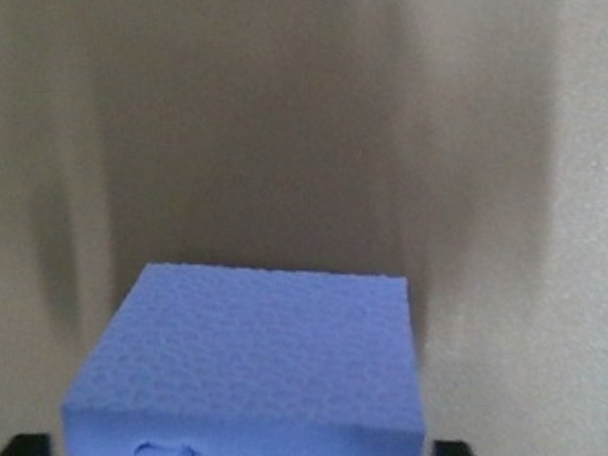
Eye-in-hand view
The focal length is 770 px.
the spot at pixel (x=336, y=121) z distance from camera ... 162 millimeters
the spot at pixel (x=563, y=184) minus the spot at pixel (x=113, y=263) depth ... -29 millimeters
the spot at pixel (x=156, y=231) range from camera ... 180 millimeters
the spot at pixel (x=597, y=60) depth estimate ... 147 millimeters
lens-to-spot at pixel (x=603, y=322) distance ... 165 millimeters
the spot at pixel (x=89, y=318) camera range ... 192 millimeters
